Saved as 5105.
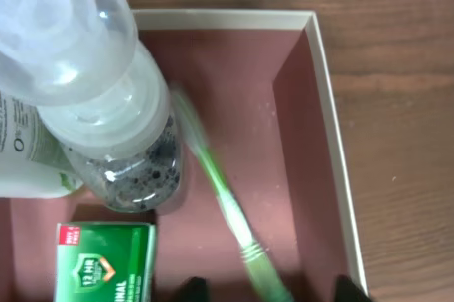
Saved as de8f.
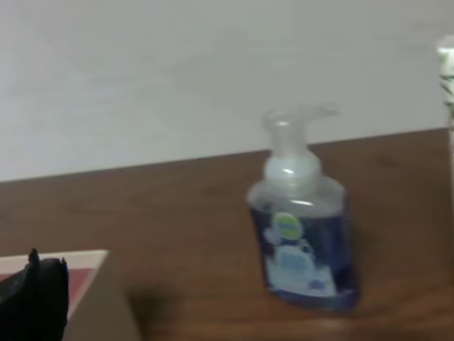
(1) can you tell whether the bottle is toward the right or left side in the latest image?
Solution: right
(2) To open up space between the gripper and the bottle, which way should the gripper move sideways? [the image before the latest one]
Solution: right
